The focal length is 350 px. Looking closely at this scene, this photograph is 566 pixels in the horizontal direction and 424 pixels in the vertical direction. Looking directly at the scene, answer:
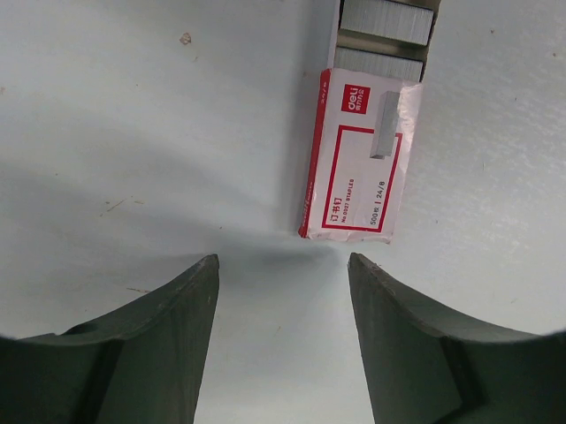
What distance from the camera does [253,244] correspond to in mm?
152

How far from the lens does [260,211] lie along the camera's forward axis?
0.488ft

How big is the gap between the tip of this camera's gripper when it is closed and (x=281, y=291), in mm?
21

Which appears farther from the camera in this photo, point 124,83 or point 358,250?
point 358,250

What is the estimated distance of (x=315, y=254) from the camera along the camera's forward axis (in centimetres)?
15.9

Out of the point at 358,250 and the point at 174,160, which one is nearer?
the point at 174,160

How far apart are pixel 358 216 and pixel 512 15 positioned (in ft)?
0.355

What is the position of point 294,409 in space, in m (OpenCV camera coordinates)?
(0.004, 0.103, 0.181)

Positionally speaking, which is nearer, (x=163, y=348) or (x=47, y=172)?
(x=163, y=348)

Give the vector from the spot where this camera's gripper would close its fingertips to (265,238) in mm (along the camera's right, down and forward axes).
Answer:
(-7, -7, 3)

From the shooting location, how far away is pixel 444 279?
176 mm

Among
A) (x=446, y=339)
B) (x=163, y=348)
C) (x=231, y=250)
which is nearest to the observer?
(x=446, y=339)

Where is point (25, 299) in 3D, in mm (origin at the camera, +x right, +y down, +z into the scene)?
(-107, 35, 140)

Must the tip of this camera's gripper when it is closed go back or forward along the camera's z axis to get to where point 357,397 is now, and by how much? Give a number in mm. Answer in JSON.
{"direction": "forward", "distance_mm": 37}

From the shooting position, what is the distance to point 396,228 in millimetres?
163

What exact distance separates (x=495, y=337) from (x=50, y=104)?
5.97 inches

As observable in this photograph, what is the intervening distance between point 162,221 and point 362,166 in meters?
0.085

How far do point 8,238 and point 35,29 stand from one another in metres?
0.078

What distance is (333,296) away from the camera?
0.166 meters

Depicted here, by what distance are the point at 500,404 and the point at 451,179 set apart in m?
0.128

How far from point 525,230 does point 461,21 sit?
10.8cm

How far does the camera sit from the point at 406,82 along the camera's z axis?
13.5 centimetres

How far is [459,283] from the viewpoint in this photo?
0.585 ft

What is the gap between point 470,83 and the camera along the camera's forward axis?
0.151 metres

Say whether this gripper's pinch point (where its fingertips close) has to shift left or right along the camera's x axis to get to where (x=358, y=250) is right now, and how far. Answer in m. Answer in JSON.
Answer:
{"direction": "right", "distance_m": 0.036}

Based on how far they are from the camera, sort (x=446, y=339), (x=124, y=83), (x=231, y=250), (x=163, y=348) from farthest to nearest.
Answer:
1. (x=231, y=250)
2. (x=124, y=83)
3. (x=163, y=348)
4. (x=446, y=339)

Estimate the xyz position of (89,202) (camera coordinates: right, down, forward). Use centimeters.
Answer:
(-7.7, -0.5, 13.5)
